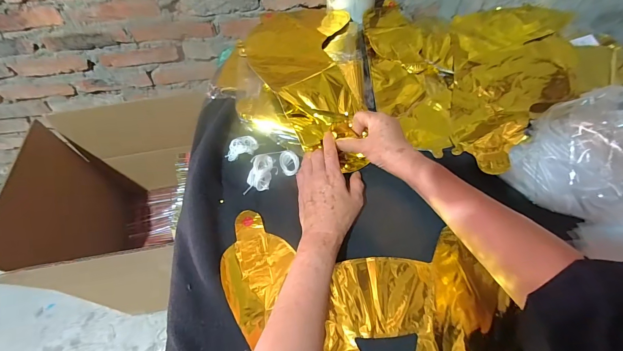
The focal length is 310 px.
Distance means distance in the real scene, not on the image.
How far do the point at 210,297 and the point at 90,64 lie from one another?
80.3 cm

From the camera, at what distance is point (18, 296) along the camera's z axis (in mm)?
1067

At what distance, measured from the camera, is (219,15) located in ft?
2.52

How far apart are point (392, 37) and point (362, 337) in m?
0.52

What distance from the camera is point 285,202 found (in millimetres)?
481

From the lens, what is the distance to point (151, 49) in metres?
0.83

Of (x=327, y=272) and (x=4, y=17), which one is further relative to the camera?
(x=4, y=17)

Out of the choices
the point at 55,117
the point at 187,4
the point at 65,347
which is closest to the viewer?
the point at 187,4

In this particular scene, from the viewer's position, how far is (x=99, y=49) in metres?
0.81

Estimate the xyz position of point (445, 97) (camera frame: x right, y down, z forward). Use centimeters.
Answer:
(24.2, -14.0, 55.2)

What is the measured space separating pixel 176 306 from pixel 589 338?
41.7cm

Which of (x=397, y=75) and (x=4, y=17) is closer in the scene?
(x=397, y=75)

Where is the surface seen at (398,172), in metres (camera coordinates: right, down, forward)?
(0.115, -0.004, 0.404)

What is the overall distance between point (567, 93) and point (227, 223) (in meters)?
0.59

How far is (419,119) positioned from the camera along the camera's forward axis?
52.7 centimetres

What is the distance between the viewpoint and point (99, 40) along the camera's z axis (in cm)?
78.7

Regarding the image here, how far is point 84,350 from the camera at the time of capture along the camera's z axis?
98.9 centimetres

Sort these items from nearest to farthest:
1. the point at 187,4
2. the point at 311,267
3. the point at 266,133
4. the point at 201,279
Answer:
the point at 311,267
the point at 201,279
the point at 266,133
the point at 187,4

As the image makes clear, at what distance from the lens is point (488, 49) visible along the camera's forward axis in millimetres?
592

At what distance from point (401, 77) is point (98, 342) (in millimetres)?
1210

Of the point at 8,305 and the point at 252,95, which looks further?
the point at 8,305

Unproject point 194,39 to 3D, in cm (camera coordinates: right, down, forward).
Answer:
(-31.3, -36.1, 81.4)

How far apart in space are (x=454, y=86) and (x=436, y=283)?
1.163ft
